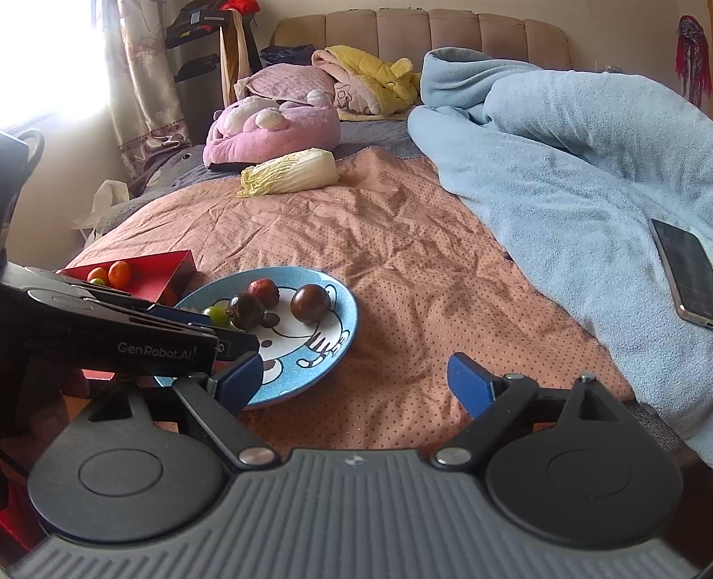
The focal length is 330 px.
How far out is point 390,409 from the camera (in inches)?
8.88

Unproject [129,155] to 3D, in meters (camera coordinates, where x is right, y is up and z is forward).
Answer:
(-1.215, 0.659, 1.387)

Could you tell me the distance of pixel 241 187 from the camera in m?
0.676

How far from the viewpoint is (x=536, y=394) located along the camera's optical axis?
8.0 cm

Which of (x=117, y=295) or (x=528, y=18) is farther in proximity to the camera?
(x=528, y=18)

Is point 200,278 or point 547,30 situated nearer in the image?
point 200,278

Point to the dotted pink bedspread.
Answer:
(401, 276)

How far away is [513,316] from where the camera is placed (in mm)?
289

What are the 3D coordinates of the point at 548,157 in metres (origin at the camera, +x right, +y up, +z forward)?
(0.260, 0.164, 0.375)

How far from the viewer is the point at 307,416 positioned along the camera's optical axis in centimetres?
22.8

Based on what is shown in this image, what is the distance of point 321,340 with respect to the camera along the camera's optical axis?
30.5 centimetres

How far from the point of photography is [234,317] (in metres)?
0.310

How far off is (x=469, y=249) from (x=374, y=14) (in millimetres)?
1915

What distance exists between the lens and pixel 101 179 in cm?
128.2

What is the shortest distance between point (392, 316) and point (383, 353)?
4.4cm

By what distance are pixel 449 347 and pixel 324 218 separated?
0.988 ft

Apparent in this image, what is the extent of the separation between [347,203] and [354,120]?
0.867m

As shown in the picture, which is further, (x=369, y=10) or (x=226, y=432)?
(x=369, y=10)
